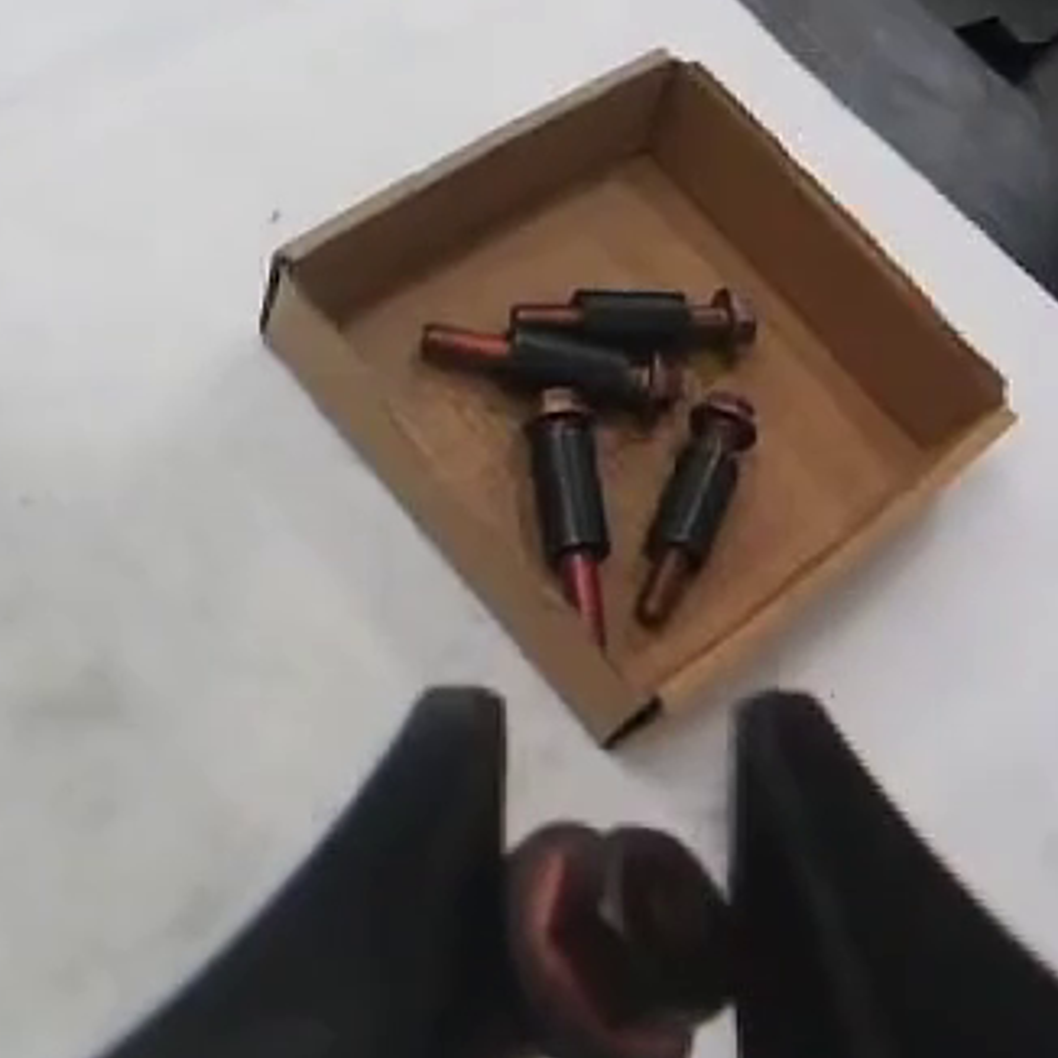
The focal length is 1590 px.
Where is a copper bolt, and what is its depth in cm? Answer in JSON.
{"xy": [608, 959], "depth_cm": 10.3}
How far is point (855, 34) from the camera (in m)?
0.591
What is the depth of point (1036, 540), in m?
0.495
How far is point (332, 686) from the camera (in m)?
0.398
